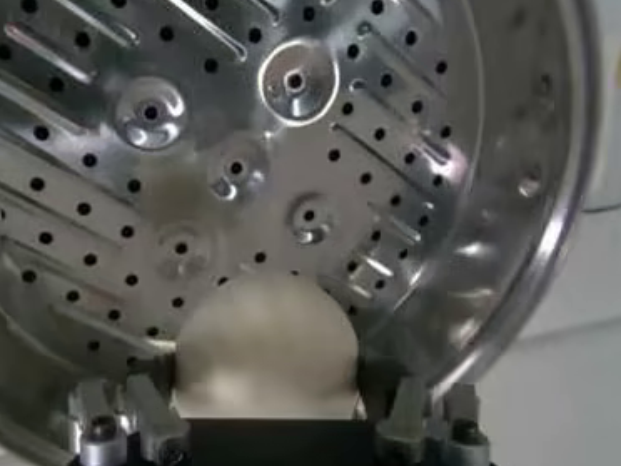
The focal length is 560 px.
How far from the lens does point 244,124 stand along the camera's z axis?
27.3 centimetres

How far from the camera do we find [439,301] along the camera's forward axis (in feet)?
1.069

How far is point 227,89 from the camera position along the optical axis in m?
0.263

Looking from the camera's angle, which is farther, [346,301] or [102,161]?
[346,301]

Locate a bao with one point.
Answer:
[261, 346]

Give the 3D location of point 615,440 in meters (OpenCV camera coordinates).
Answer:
(0.273, 0.188, 0.534)

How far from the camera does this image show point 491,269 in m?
0.310

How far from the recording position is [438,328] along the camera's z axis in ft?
1.034

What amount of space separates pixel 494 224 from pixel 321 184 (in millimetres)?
97

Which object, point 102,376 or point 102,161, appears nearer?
point 102,161

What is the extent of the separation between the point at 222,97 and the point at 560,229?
0.175m

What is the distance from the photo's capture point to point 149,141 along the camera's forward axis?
0.259 meters

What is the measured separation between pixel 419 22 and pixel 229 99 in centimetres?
10.2

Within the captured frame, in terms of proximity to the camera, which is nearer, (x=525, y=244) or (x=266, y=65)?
(x=266, y=65)

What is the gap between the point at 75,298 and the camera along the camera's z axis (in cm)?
27.8

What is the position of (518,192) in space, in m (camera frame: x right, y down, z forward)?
(0.105, -0.020, 0.301)

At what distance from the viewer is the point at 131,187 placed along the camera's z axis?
0.871 feet

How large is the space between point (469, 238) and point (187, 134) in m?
0.170
